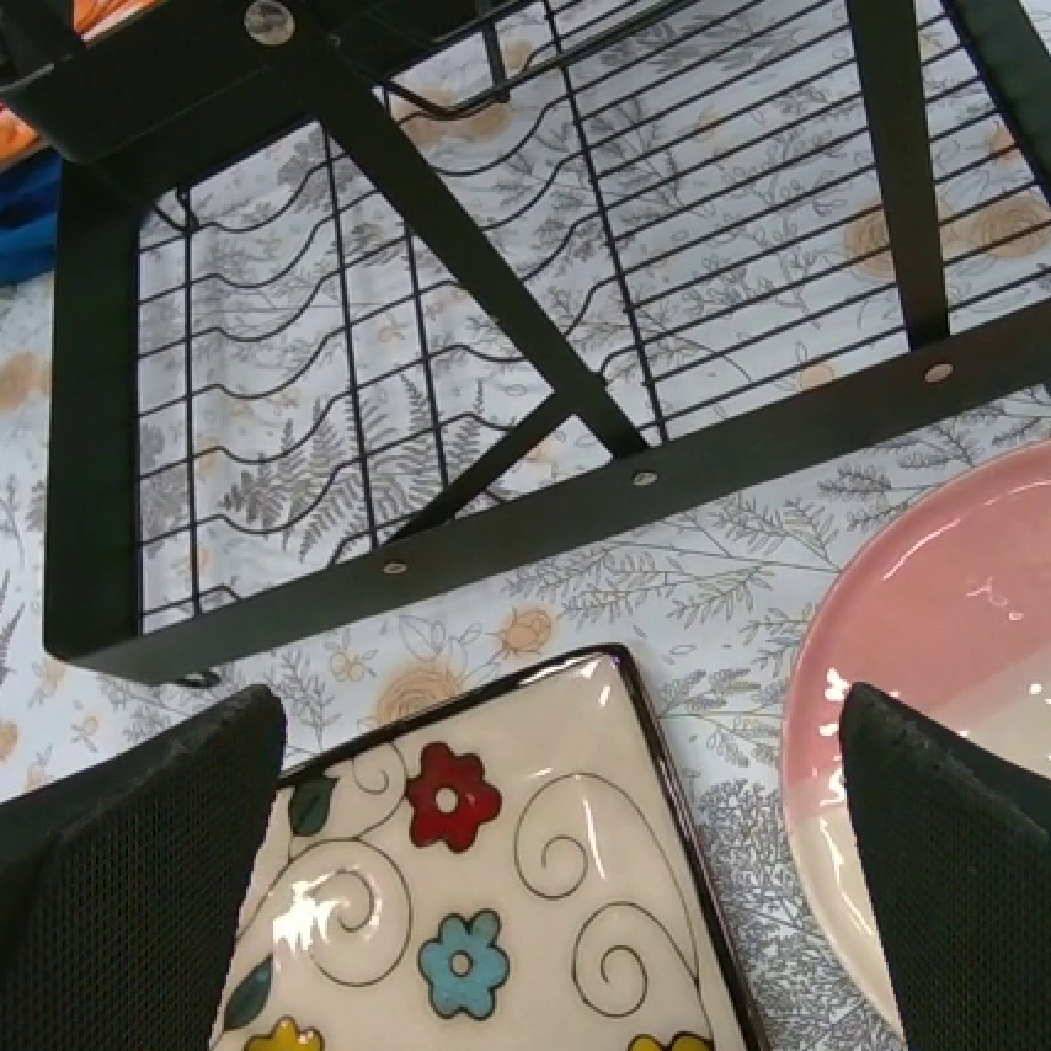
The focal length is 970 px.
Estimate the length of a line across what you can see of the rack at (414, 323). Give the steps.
Physical size ≈ 41.8 cm
Edges: (55, 388), (1047, 56)
Apparent size = √((1047 − 55)² + (388 − 56)²) = 1046 px
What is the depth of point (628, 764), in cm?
33.1
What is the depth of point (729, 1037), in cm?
28.9
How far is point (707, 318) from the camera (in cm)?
38.3
